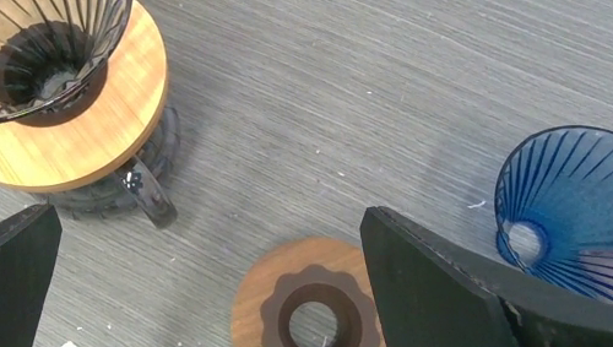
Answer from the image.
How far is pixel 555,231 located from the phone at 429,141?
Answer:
There isn't a phone in this view.
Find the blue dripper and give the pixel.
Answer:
593,215
